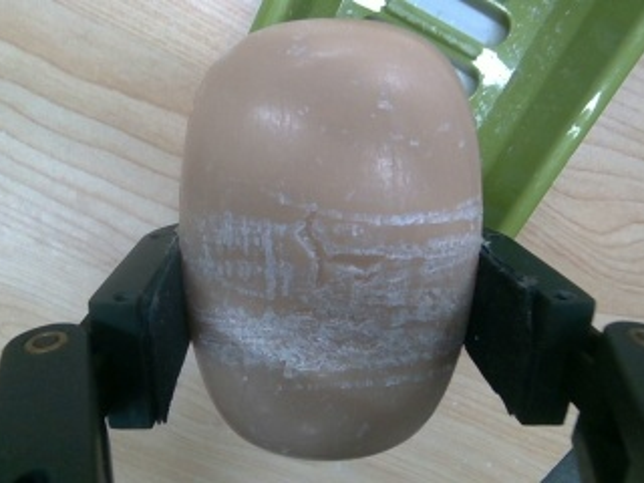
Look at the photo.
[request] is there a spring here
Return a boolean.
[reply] False
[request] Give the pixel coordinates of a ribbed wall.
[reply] Not in frame
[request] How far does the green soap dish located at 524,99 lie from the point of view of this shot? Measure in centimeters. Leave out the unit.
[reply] 14.0
